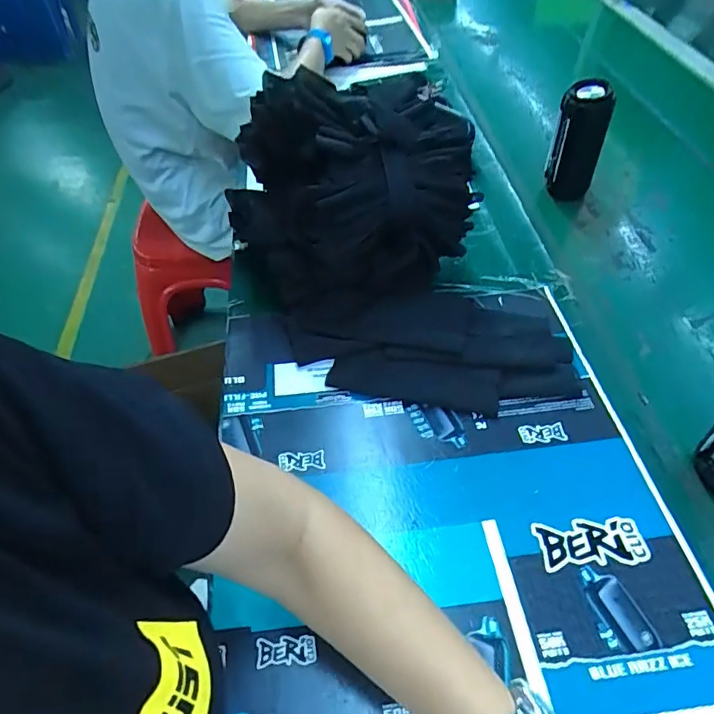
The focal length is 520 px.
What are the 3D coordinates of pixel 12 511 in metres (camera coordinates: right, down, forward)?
(-0.120, 0.054, 0.179)

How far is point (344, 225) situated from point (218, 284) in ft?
2.289

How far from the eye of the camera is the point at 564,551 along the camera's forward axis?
41.1 cm

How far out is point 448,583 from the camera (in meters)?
0.401

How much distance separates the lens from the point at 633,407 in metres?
0.500

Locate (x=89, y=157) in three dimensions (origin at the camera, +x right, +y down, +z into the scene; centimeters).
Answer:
(-85.0, -63.4, 164.2)

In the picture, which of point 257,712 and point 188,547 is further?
point 257,712

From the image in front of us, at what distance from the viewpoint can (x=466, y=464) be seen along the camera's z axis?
46.5cm

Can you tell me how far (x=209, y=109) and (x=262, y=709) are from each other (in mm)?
753

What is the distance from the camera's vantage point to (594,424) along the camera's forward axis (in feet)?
1.580

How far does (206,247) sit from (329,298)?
1.942 feet

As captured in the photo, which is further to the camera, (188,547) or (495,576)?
(495,576)

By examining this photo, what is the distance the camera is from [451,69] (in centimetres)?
96.8

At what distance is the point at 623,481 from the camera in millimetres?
446

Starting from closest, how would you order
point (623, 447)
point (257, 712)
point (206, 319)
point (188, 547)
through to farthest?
point (188, 547) → point (257, 712) → point (623, 447) → point (206, 319)

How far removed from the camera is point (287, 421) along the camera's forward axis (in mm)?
500

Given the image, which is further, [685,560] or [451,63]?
[451,63]

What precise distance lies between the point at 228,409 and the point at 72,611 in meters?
0.322

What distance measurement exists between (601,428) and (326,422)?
25.7cm

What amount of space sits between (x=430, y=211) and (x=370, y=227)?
0.062 metres

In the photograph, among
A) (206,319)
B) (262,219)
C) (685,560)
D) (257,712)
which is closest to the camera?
(257,712)

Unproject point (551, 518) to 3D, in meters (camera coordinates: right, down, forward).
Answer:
(0.160, 0.133, 0.427)

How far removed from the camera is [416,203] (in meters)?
0.483
